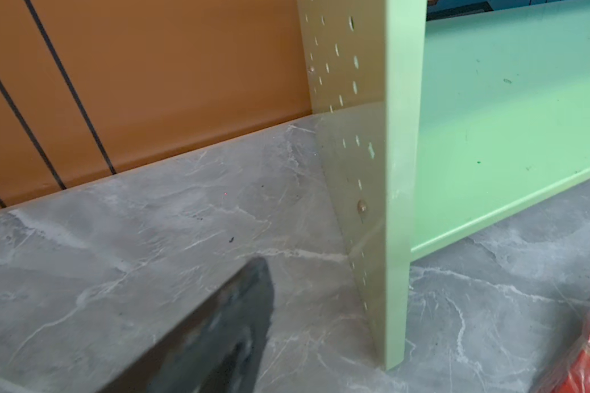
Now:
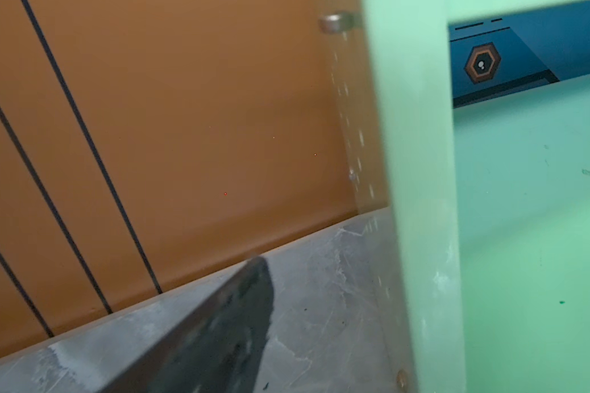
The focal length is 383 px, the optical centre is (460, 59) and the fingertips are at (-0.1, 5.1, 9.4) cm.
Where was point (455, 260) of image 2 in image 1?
[416, 131]
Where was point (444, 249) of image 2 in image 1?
[412, 121]
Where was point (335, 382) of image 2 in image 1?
[292, 236]
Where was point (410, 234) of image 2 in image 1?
[396, 105]
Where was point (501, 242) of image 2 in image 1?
[439, 124]
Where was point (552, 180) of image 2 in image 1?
[481, 86]
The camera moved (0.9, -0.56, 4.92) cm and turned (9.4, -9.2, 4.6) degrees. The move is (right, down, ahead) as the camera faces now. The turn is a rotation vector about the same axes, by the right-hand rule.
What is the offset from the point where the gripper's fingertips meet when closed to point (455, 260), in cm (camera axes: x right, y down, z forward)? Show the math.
Same point in image 1: (416, 131)
Lens distortion: small, but non-square pixels can throw off triangulation
Estimated depth ~ 8.7 cm
Right of the camera ~ -0.1 cm
Down from the camera ~ 4.3 cm
From the fingertips = (right, down, depth) - fingertips = (-0.1, 4.3, 8.7) - (-0.1, 5.1, 9.4) = (0.0, -0.8, -0.7) cm
Between the fingers? maybe
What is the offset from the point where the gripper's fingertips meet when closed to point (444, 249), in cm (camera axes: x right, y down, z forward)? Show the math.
Same point in image 1: (412, 121)
Lens distortion: small, but non-square pixels can throw off triangulation
Estimated depth ~ 8.5 cm
Right of the camera ~ -0.3 cm
Down from the camera ~ 3.9 cm
From the fingertips = (right, down, depth) - fingertips = (-0.3, 3.9, 8.5) - (-0.1, 5.1, 9.4) = (-0.2, -1.2, -0.9) cm
Between the fingers? maybe
